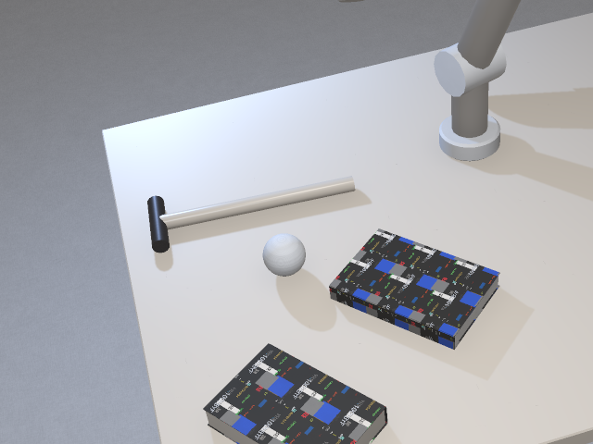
Measured from the camera, the farther of the hammer near [235, 207] and the spot at pixel [471, 357] is the hammer near [235, 207].
In this image, the depth of the spot at pixel [246, 371] is roughly 1.25m.
Judging by eye, the spot at pixel [554, 304] is 1.32m from the camera.
The estimated distance from the hammer near [235, 207] to the spot at pixel [246, 371] is 0.35m.
Of the ball near [283, 254] and the spot at pixel [516, 54], the one farther from the camera is the spot at pixel [516, 54].
Between the spot at pixel [301, 148] and the spot at pixel [349, 296], the object deeper in the scene is the spot at pixel [301, 148].
The extra depth of the spot at pixel [127, 368] over the book near [415, 288] is 1.20m.
